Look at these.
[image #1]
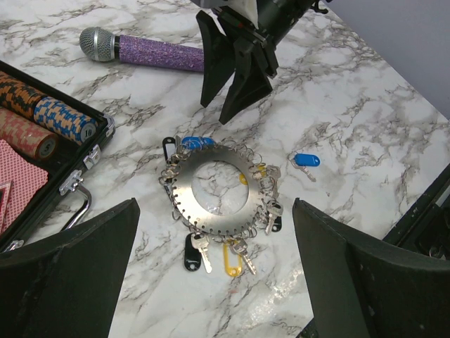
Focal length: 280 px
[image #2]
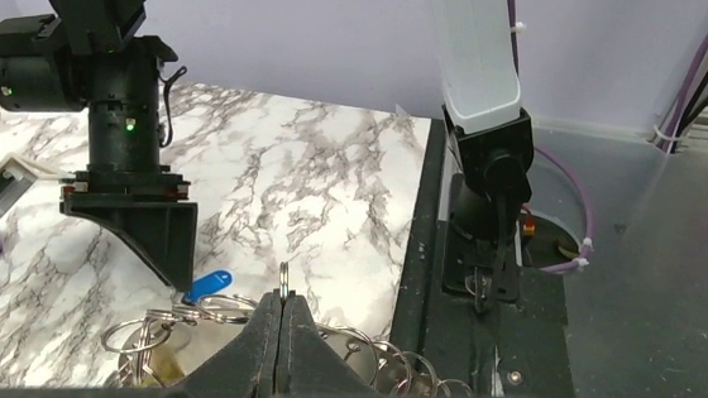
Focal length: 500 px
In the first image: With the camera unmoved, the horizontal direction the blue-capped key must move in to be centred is left.
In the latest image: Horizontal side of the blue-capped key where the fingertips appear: right
